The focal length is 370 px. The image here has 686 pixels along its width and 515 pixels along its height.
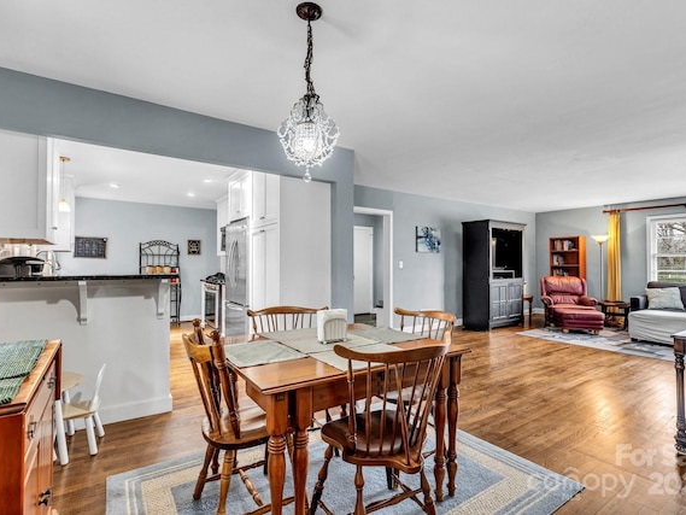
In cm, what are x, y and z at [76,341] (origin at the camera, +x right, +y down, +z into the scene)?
(-192, 61, 274)

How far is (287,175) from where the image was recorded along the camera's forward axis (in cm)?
349

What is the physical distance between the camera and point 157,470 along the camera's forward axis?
214 cm

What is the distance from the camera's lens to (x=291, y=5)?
1.75m

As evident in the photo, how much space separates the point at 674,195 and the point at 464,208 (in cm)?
353

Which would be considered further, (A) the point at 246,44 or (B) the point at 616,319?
(B) the point at 616,319

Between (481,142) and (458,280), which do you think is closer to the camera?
(481,142)

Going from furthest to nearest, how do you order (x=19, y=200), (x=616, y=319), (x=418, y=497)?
1. (x=616, y=319)
2. (x=19, y=200)
3. (x=418, y=497)

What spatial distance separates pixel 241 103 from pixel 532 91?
2111mm

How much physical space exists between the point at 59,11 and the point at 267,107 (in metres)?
1.33

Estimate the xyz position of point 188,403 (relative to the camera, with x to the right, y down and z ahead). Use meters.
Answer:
(-1.29, 1.23, 3.17)

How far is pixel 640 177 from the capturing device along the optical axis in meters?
4.99

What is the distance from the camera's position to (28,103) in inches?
96.9

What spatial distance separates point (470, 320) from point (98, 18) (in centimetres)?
639

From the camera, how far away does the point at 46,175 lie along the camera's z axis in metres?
2.61

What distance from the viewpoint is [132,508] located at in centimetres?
181

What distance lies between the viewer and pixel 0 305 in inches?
98.2

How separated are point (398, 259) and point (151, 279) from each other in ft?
13.4

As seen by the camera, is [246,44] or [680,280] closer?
[246,44]

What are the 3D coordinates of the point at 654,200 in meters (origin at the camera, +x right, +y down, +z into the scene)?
(5.77, -1.05, 6.69)

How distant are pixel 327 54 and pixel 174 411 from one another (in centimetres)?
283

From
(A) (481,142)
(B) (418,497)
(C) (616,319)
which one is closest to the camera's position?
(B) (418,497)

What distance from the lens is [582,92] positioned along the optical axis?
2562mm
